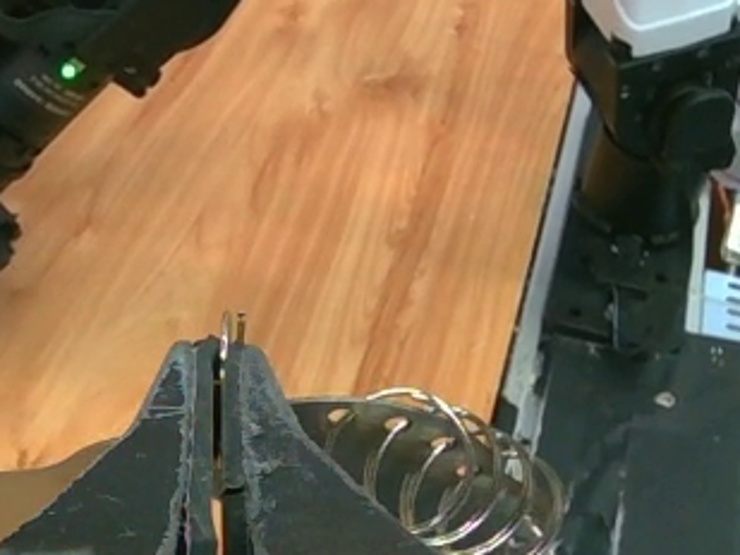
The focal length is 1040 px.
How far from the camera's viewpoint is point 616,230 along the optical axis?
0.60 metres

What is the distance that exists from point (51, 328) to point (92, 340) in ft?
0.08

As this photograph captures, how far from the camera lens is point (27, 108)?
42.0 centimetres

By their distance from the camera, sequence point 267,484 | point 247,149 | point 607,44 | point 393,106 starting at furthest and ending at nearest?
point 393,106 → point 247,149 → point 607,44 → point 267,484

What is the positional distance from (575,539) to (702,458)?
0.08 m

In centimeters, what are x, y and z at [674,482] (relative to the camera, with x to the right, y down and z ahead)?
(13.8, 9.4, 50.6)

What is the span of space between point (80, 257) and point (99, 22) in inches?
8.05

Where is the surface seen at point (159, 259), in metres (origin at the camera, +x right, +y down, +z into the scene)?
(-0.120, -0.010, 0.576)

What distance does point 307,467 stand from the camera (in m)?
0.10

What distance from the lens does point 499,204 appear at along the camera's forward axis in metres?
0.63

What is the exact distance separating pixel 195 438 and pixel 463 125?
58.7 centimetres

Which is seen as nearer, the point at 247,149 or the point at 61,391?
the point at 61,391

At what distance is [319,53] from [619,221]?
24.4 centimetres

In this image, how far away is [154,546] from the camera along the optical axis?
79mm

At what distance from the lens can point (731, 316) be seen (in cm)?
58.1

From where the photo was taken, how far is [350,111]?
0.68 m

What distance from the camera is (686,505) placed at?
49.8cm

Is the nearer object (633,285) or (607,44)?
(607,44)

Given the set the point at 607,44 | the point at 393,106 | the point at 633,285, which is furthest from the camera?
the point at 393,106

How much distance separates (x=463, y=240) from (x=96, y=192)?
218 millimetres

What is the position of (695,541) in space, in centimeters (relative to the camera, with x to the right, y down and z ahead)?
(14.2, 11.7, 48.7)

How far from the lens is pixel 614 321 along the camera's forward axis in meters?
0.56
